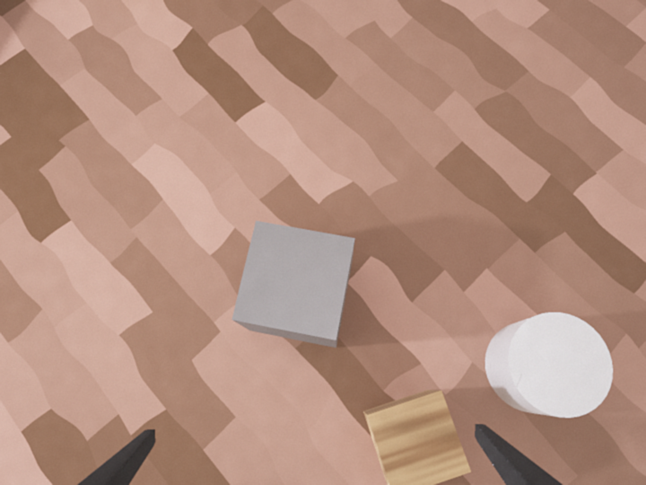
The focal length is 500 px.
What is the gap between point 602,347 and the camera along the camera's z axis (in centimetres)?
18.8

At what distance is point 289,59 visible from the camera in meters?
0.26

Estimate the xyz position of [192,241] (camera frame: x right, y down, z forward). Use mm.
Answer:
(-62, -1, 236)

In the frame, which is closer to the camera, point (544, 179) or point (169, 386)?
point (169, 386)

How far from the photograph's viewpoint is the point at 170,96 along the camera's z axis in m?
0.26

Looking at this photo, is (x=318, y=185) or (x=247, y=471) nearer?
(x=247, y=471)

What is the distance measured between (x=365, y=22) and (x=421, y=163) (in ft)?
0.28

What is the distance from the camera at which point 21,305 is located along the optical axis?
0.23 meters

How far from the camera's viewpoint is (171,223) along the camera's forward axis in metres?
0.24

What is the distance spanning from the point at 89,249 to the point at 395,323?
0.15m

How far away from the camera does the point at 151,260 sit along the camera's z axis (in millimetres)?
234

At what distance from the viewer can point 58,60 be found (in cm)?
26.6

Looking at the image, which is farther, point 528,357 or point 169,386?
point 169,386

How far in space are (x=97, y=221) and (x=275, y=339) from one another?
104 mm

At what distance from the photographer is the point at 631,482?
0.664 ft

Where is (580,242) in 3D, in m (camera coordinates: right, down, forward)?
(0.119, 0.000, 0.230)

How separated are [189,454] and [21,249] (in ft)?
0.41
